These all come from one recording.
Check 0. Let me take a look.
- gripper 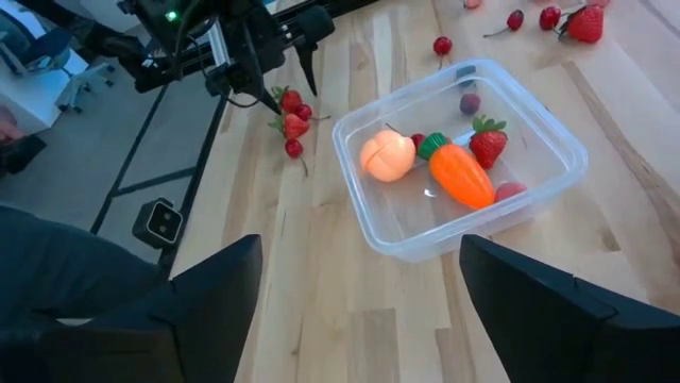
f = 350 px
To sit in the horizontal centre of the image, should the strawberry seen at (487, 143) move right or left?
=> left
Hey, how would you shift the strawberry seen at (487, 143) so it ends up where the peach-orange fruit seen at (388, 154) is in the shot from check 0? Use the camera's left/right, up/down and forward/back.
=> left by 0.089 m, then down by 0.009 m, then forward by 0.019 m
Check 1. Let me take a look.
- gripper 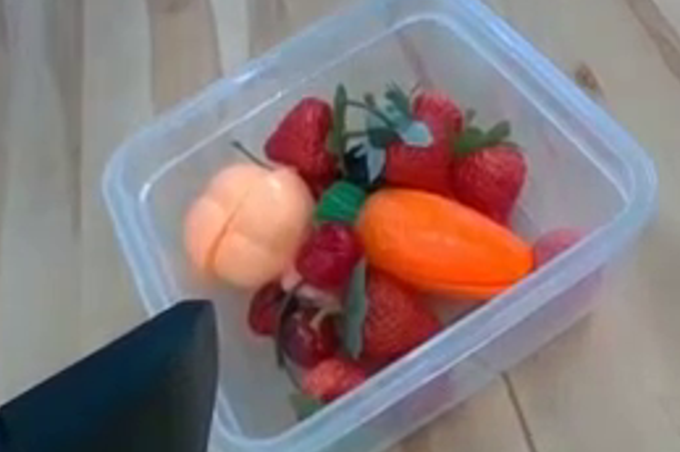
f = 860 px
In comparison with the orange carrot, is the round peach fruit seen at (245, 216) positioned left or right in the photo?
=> left
